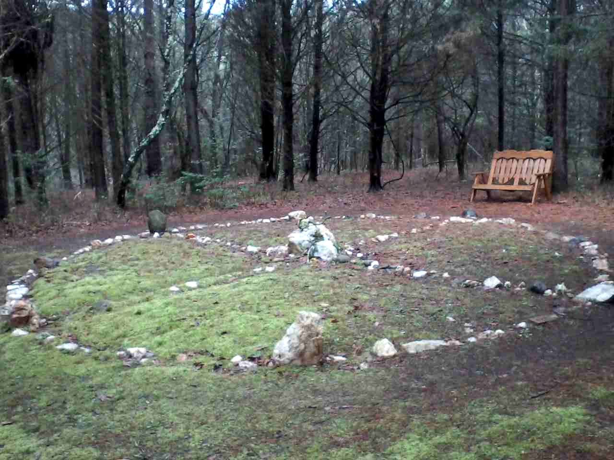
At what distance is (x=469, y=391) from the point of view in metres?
3.14

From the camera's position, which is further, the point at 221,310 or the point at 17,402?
the point at 221,310

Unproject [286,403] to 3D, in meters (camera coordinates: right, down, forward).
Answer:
(-0.12, 0.98, 3.16)

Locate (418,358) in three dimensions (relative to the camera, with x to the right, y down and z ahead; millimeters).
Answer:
(750, 869, 3777)

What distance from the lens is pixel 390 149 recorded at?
28.5m

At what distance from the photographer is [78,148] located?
89.3 feet

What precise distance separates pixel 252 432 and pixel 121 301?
3.05 meters

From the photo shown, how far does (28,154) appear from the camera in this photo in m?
12.4

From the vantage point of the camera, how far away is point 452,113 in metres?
22.1

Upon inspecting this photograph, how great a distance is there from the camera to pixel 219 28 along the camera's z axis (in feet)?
57.6

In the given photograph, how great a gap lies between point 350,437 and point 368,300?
7.38ft

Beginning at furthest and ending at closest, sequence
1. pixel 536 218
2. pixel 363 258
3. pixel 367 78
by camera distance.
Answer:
pixel 367 78 → pixel 536 218 → pixel 363 258

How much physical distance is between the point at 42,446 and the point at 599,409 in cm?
272

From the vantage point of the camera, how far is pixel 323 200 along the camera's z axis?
42.5 feet

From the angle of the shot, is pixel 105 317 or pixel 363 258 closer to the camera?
pixel 105 317

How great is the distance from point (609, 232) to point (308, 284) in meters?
4.67

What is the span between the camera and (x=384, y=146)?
97.2ft

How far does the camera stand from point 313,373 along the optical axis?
360 cm

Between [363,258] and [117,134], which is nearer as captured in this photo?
[363,258]

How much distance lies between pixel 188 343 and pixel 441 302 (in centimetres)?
217

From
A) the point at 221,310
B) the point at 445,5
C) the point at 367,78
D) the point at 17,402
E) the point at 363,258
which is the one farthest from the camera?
the point at 367,78

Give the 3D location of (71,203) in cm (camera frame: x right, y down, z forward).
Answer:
(-583, -65, 1386)

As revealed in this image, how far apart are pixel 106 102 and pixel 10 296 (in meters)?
9.90
